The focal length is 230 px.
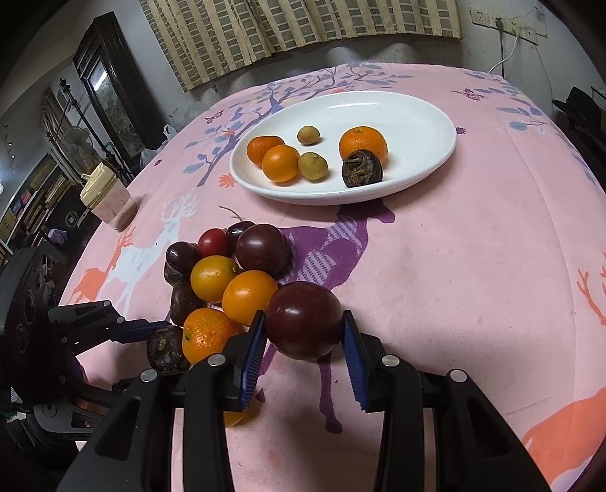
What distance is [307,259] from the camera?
174 mm

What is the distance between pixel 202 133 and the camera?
1.524ft

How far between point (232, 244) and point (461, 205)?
0.193 m

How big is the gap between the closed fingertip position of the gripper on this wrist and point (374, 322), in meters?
0.041

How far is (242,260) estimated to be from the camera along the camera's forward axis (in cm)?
16.1

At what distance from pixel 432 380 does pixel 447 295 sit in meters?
0.071

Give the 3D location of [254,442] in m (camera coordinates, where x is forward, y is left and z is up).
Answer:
(0.106, 0.031, -0.112)

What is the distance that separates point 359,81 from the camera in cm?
37.9

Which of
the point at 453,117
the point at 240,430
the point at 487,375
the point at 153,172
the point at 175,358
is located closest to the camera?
the point at 487,375

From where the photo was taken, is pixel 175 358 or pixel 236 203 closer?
pixel 175 358

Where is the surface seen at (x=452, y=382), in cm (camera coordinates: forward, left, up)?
(6.1, -5.2, -4.4)

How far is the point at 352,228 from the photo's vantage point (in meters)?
0.179

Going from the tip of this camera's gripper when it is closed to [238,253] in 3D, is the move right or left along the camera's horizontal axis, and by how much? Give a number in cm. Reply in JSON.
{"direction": "left", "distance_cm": 4.9}

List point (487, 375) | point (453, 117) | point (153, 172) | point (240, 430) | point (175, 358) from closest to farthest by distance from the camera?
point (487, 375)
point (240, 430)
point (175, 358)
point (453, 117)
point (153, 172)

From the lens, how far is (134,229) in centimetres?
30.7

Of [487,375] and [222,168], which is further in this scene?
[222,168]

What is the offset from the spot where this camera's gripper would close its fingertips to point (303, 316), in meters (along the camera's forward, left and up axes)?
(-0.030, 0.002, 0.011)

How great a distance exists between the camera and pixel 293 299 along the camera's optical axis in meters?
0.104

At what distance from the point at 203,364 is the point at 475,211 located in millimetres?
202

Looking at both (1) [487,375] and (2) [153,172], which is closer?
(1) [487,375]

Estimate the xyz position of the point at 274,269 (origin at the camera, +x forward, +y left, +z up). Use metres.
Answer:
(0.162, 0.021, -0.008)

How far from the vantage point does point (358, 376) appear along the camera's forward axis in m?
0.078

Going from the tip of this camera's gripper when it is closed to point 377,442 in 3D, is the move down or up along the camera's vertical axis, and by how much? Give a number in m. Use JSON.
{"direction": "down", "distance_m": 0.062}

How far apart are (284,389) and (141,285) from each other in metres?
0.209

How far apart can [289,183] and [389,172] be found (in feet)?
0.322

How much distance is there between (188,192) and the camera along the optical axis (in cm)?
30.3

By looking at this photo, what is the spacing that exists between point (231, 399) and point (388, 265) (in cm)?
12.5
